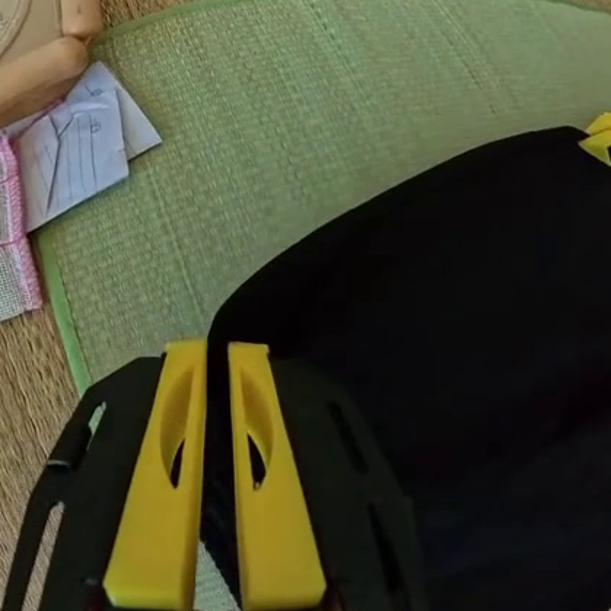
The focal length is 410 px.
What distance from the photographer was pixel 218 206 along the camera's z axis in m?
0.362

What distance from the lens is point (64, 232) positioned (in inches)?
12.76

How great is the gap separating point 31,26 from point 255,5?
0.251 m

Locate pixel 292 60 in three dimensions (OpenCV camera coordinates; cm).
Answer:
(-0.3, -26.7, 41.3)

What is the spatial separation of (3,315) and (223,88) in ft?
1.001

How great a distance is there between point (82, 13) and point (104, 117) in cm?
10.5

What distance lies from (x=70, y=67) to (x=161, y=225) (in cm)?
16.9

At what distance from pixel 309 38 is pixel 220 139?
177 mm

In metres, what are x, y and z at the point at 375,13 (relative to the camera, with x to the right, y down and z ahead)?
(0.105, -0.367, 0.457)

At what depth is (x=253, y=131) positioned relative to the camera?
38.4cm

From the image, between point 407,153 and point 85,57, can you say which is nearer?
point 85,57

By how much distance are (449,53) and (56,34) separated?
0.455 m

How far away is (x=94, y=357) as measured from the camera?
311mm

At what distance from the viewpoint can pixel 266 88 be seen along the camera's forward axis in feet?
1.305

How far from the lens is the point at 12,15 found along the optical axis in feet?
1.015

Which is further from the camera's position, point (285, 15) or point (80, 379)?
point (285, 15)

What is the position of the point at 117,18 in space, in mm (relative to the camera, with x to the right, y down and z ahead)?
(-193, -341, 381)

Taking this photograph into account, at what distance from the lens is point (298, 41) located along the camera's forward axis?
42.0cm

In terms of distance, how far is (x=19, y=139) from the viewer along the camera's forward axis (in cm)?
32.3

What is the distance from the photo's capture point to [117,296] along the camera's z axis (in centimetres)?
32.6
